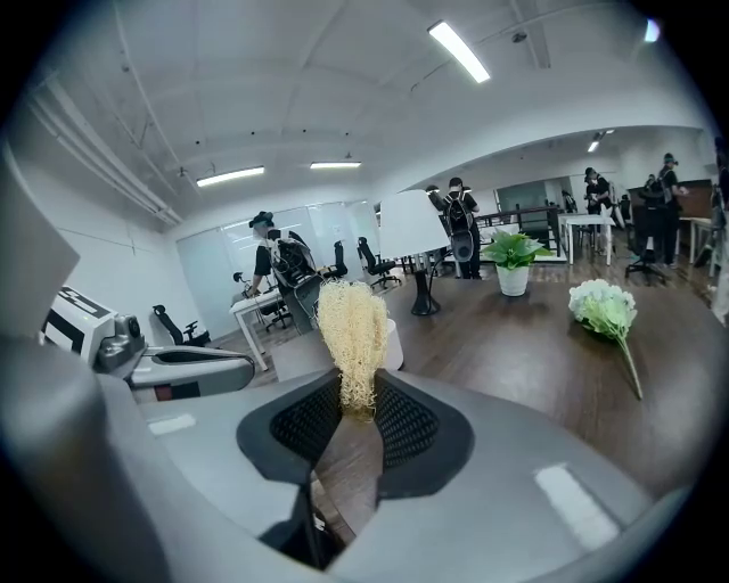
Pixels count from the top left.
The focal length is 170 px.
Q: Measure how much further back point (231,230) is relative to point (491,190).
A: Around 1.9 ft, I think.
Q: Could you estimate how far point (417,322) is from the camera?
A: The camera is 1.5 ft from point (417,322).
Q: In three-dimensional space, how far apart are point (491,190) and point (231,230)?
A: Just about 19.5 ft.
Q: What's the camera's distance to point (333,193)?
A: Close to 13.8 ft.
